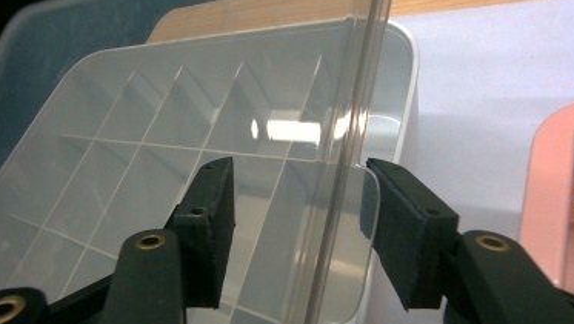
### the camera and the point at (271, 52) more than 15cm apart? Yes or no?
yes

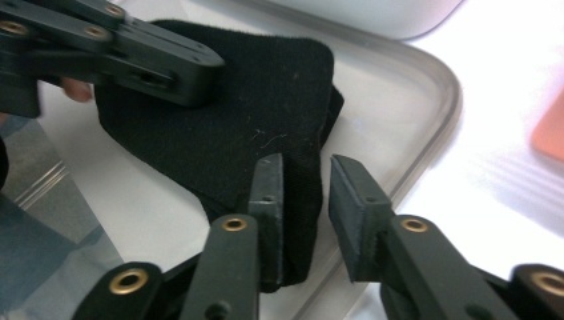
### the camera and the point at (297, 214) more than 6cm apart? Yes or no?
yes

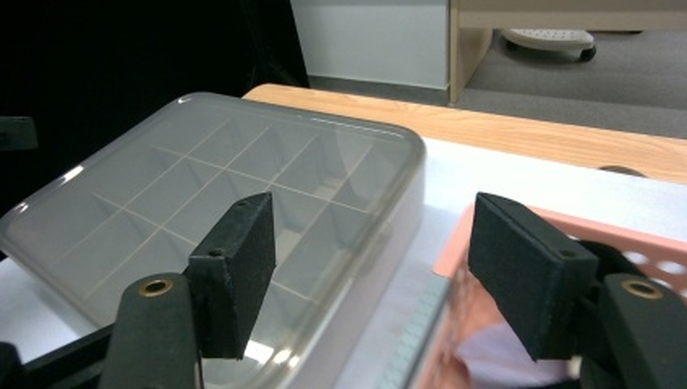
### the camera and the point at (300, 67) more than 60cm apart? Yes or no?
yes

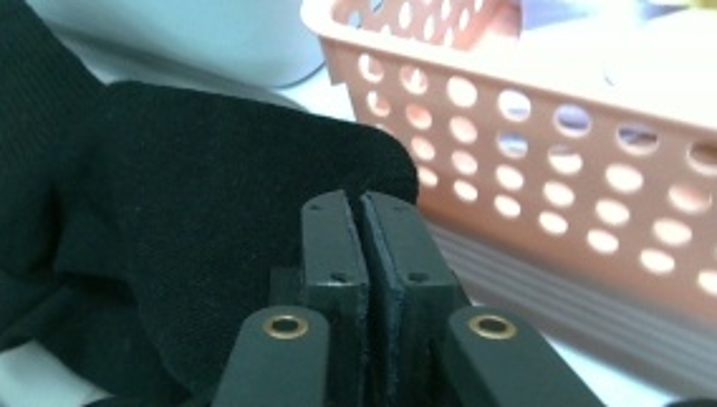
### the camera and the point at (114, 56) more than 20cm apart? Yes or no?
yes

